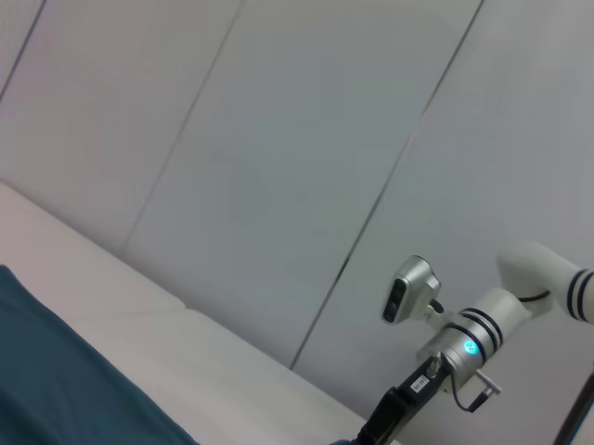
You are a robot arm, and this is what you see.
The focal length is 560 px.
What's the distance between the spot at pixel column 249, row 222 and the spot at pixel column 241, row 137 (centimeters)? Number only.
14.6
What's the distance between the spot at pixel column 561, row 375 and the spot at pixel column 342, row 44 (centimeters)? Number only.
60.1
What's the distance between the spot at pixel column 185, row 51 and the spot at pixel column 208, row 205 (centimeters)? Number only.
27.8
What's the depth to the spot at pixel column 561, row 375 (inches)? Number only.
31.9
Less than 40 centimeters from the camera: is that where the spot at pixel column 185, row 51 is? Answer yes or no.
no
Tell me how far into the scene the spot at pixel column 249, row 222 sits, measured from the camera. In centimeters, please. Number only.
95.8
